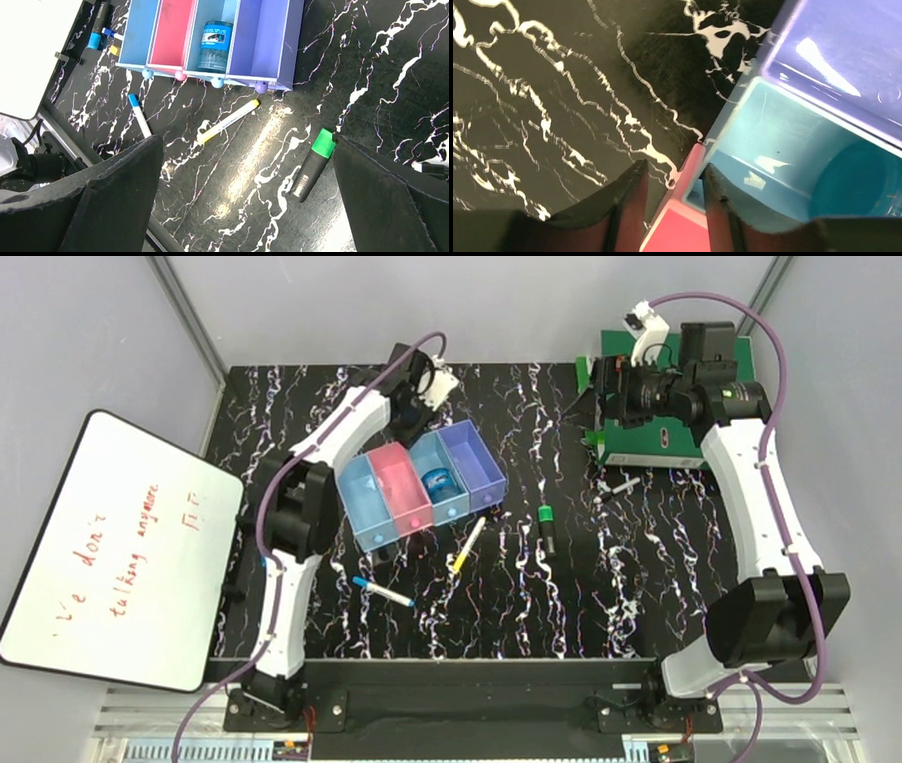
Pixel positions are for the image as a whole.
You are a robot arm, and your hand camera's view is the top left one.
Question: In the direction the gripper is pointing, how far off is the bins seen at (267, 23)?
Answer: 0.32 meters

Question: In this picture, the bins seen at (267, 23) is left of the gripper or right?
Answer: right

